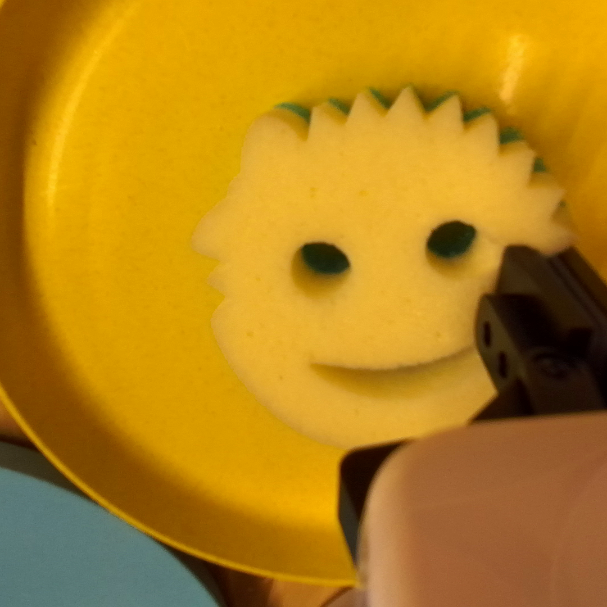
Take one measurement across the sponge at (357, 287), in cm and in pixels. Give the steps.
True size ≈ 9.9 cm
Endpoints: (285, 423), (459, 98)
Size in the image = √((459 − 285)² + (423 − 98)²) = 369 px
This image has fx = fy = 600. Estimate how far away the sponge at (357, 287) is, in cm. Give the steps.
Distance = focal length × true size ÷ size in the image = 600 × 9.9 ÷ 369 = 16.1 cm
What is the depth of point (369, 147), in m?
0.145
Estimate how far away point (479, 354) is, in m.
0.151
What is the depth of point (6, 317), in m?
0.200
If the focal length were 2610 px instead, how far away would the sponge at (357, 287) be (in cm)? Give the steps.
Distance = focal length × true size ÷ size in the image = 2610 × 9.9 ÷ 369 = 70.0 cm
